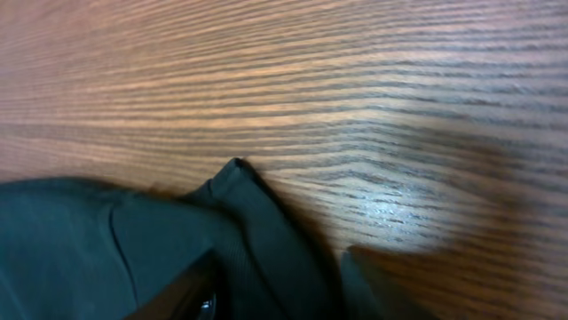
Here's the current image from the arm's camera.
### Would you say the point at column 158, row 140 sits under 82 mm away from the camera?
no

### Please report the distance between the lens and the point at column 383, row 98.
Seen from the camera, the point at column 383, row 98 lies at a depth of 98 mm.

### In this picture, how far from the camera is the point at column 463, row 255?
The point at column 463, row 255 lies at roughly 85 mm from the camera.

